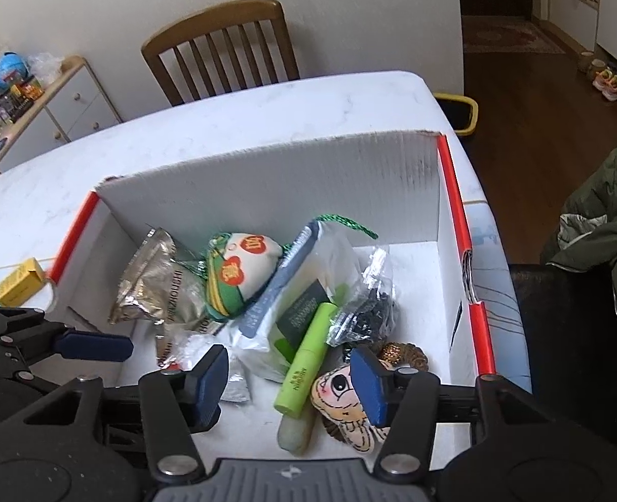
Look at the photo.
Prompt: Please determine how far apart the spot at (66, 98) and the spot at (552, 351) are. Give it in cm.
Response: ~145.0 cm

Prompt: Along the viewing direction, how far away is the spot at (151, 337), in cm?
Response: ~30.8 cm

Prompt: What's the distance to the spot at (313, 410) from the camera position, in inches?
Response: ~8.8 in

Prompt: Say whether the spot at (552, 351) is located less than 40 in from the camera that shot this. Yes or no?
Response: yes

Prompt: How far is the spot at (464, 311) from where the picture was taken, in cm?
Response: ~17.3 cm

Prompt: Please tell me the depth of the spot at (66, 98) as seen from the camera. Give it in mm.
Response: ~999 mm

